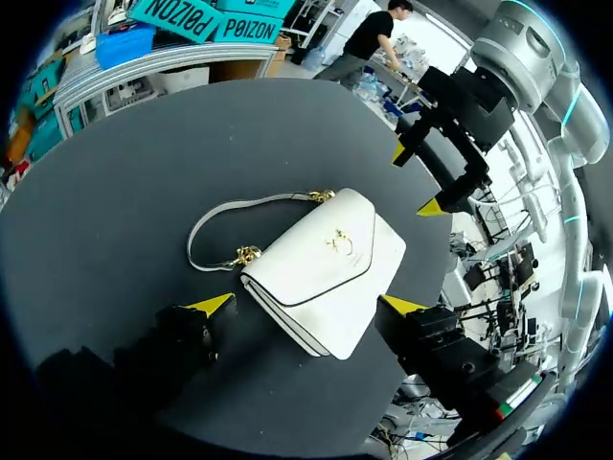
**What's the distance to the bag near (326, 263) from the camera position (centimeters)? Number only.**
21

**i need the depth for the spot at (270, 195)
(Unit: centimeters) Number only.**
28

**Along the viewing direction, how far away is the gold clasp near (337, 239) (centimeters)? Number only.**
23

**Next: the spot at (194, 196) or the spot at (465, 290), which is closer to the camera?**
spot at (194, 196)

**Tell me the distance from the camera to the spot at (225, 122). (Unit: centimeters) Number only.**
31

